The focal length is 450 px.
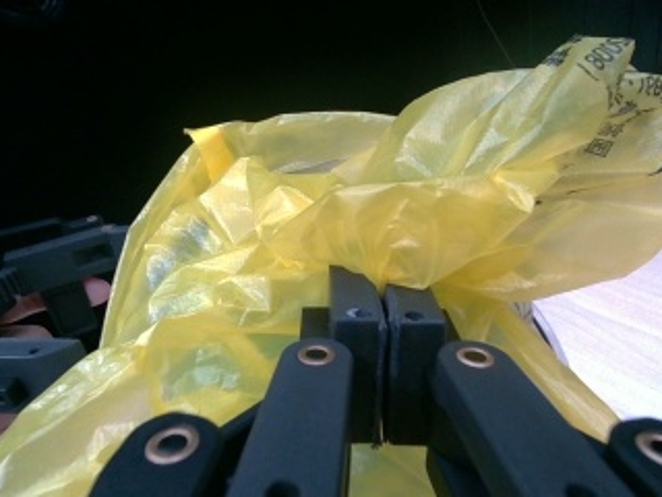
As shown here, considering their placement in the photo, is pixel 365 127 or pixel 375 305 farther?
pixel 365 127

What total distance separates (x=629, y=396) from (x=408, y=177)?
0.886 feet

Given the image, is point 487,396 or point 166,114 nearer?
point 487,396

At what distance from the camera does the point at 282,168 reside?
6.06 inches

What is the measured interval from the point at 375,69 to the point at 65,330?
46.81 inches

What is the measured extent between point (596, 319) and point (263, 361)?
31.0 centimetres

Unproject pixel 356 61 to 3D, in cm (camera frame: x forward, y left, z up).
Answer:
(119.5, -6.9, 49.9)

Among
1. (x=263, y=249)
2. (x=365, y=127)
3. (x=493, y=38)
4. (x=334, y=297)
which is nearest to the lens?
(x=334, y=297)

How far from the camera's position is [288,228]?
0.318 feet

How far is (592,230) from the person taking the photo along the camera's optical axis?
0.094 metres

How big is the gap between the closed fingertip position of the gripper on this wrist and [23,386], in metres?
0.092

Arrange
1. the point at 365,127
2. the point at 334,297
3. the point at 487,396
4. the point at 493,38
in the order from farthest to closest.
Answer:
the point at 493,38
the point at 365,127
the point at 334,297
the point at 487,396

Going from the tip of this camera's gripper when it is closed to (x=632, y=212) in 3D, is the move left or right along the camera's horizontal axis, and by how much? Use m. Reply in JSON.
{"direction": "right", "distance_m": 0.055}

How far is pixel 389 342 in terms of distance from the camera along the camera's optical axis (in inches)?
3.15

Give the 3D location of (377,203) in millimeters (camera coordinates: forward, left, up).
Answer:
(88, -9, 9)

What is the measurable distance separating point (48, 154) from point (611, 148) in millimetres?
995

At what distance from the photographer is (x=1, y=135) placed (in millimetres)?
814

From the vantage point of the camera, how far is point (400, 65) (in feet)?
4.246

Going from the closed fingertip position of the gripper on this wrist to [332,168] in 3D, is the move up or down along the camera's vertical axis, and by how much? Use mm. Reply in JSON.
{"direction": "up", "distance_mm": 32}

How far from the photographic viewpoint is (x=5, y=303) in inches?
7.71

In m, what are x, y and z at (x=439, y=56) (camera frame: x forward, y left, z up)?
(1.377, -0.332, 0.587)

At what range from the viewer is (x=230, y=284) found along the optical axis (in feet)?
0.345

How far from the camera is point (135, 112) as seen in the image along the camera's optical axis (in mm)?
919

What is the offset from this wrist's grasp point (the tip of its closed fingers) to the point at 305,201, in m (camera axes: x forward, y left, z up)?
(0.002, 0.014, 0.018)

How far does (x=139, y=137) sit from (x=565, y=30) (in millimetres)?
1277

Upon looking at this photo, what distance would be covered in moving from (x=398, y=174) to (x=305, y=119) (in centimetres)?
5.9
